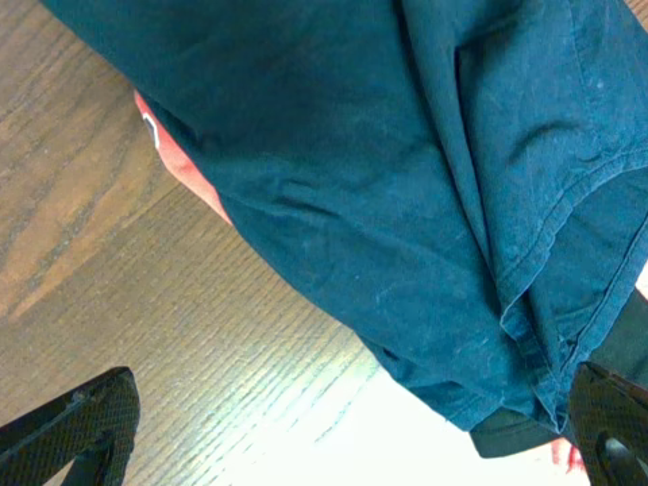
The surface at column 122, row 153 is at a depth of 252 millimeters.
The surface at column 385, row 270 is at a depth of 225 millimeters.
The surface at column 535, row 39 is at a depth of 220 millimeters.
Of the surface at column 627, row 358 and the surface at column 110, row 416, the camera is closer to the surface at column 110, row 416.
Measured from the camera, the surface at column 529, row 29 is 220 millimeters away.
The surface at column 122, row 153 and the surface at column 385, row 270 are 161 millimeters apart.
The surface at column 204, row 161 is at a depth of 222 millimeters.
